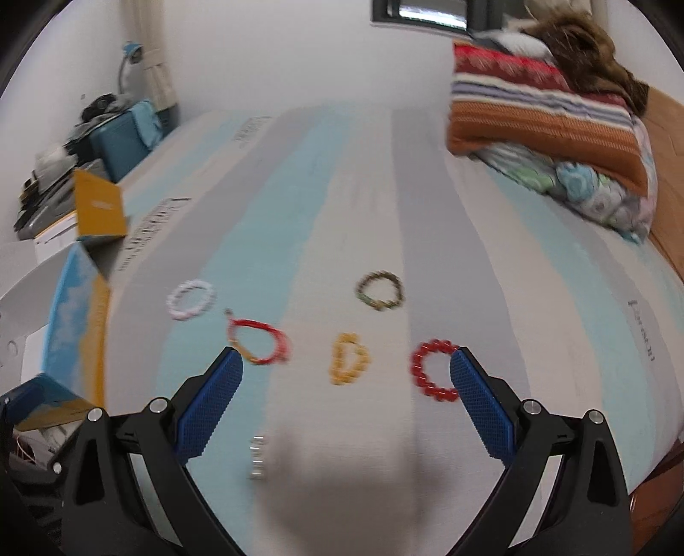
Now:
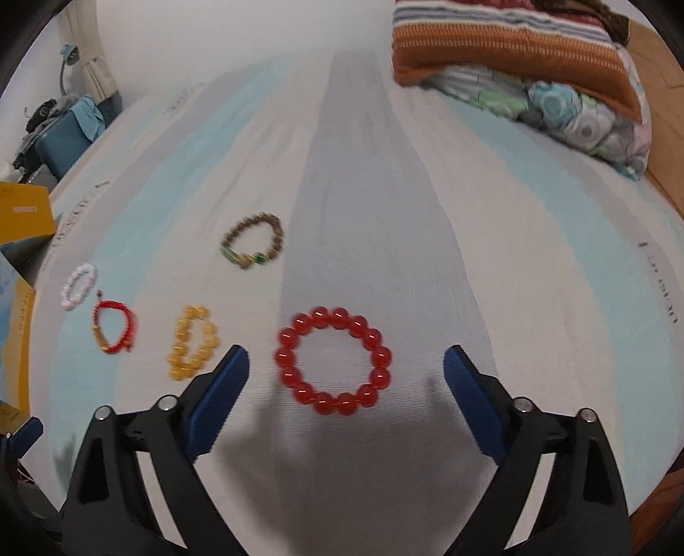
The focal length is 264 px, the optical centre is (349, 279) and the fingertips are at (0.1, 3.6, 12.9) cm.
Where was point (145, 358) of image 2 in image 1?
[304, 369]
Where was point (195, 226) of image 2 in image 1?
[324, 270]
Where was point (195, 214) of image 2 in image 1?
[320, 259]
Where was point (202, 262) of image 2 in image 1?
[341, 301]
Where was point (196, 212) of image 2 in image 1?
[320, 257]
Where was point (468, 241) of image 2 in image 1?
[512, 299]
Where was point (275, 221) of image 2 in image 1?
[394, 278]
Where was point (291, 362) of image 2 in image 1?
[422, 372]
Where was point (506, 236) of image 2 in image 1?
[534, 297]
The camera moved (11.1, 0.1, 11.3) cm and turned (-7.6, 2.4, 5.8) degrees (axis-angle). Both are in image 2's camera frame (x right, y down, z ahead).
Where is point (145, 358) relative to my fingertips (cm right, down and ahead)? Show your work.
Match in image 1: (304, 369)
Lens distortion: too large to triangulate
Estimated depth ≈ 15.7 cm
Right of the camera ≈ -16.3 cm
Down from the camera ≈ 6.3 cm
From the fingertips = (right, down, depth) - fingertips = (-16.3, 6.3, 15.7) - (0.1, 3.6, 12.9) = (-16.4, 2.7, 2.8) cm
Between the fingers? no
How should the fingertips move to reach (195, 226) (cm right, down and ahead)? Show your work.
Match in image 1: (324, 270)
Lens distortion: too large to triangulate
Estimated depth ≈ 24.2 cm
Right of the camera ≈ -16.4 cm
Down from the camera ≈ -5.7 cm
From the fingertips = (right, down, depth) - fingertips = (-16.4, -5.7, 24.2) - (0.1, 3.6, 12.9) = (-16.5, -9.3, 11.3) cm
Between the fingers? no
